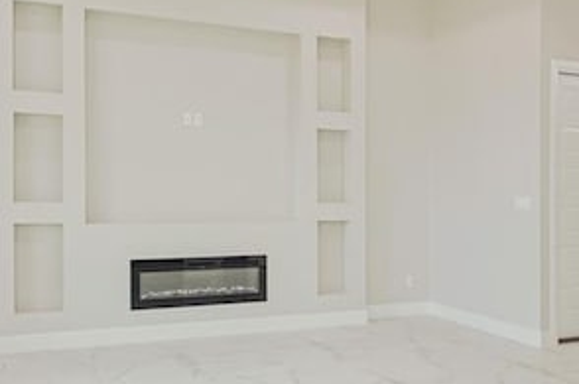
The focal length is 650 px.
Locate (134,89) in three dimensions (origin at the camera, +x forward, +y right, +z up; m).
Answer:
(5.67, -1.38, 0.91)

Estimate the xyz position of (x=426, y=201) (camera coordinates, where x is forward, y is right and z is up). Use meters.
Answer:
(6.90, 1.44, -0.10)

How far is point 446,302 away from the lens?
6709mm

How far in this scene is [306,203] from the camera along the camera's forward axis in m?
6.18

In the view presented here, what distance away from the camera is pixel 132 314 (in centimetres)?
554

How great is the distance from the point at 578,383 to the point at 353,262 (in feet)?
7.69

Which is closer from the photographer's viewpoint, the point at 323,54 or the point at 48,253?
the point at 48,253

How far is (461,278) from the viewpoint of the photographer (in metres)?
6.50

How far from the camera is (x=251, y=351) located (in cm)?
531

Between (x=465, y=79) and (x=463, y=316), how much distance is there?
2343 mm

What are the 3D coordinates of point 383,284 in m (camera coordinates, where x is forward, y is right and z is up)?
(6.70, 0.95, -0.94)

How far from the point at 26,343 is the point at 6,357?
19cm

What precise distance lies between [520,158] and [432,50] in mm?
1744

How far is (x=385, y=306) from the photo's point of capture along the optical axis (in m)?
6.69

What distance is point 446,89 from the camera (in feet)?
22.1

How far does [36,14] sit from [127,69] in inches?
33.9

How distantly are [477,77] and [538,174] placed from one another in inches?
48.5

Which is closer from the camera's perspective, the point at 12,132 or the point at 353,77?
the point at 12,132

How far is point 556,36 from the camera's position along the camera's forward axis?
18.5 feet

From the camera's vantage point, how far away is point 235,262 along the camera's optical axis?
5918mm
